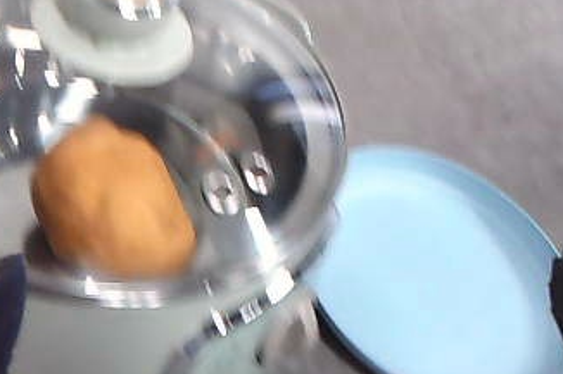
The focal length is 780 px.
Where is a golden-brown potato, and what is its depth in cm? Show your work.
Position in the image: (113, 197)
Opposite edges: (46, 239), (171, 176)
Size in pixels = √((171 - 46)² + (239 - 176)²) = 140 px
Real size ≈ 6.6 cm
Distance from the camera = focal length · real size / size in pixels = 780 · 6.6 / 140 = 36.8 cm
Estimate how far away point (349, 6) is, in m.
0.753
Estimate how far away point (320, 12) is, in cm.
72.6
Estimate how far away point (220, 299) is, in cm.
31.1
